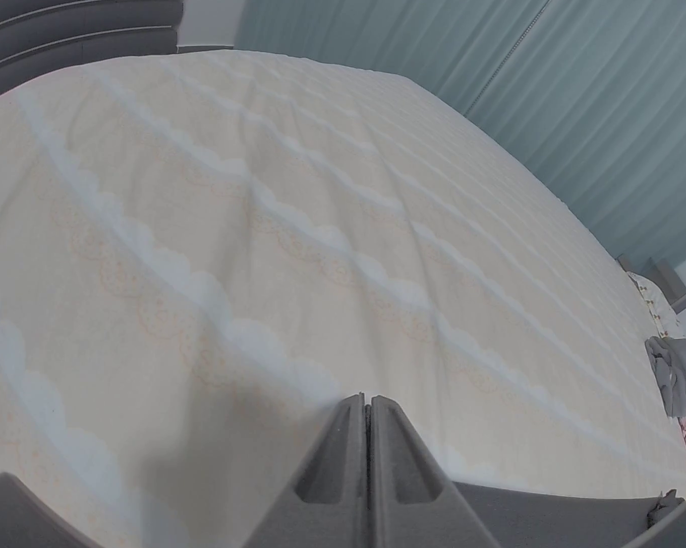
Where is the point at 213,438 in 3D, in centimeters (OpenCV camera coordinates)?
(-4.7, 5.9, 8.0)

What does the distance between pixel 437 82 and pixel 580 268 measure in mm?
1233

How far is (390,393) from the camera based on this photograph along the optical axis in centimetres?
11.8

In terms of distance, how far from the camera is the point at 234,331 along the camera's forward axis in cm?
10.7

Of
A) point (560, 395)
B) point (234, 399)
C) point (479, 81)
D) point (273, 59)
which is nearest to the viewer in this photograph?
point (234, 399)

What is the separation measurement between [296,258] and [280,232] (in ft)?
0.065

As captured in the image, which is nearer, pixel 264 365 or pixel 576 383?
pixel 264 365

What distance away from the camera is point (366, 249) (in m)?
0.170

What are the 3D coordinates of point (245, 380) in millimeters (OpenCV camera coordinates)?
(-39, 42, 98)

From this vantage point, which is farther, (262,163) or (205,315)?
(262,163)

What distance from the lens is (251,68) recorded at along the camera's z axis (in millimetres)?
300

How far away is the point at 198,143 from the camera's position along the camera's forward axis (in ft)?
0.551

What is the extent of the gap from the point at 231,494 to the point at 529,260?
0.364 m

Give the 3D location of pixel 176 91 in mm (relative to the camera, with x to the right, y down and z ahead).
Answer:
(-164, -173, 198)

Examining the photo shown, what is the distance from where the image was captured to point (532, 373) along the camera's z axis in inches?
6.57

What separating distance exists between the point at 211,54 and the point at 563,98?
1.487m

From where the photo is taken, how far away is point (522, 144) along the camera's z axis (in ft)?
3.567

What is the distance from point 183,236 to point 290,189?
0.080 meters

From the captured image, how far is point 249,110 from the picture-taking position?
0.223 meters

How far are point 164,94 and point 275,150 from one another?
0.130 meters

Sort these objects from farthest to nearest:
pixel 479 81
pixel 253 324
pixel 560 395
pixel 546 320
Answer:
pixel 479 81, pixel 546 320, pixel 560 395, pixel 253 324

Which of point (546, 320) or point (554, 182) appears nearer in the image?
point (546, 320)

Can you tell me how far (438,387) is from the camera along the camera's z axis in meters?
0.130
